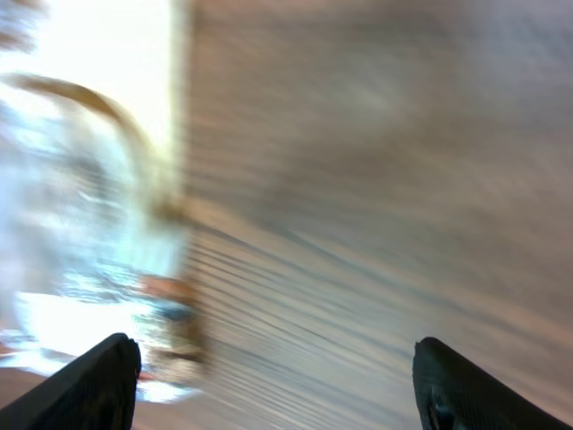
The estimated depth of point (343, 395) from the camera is 17.9 centimeters.
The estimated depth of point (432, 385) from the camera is 8.4 centimeters.
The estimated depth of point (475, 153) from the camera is 12.6 centimeters.
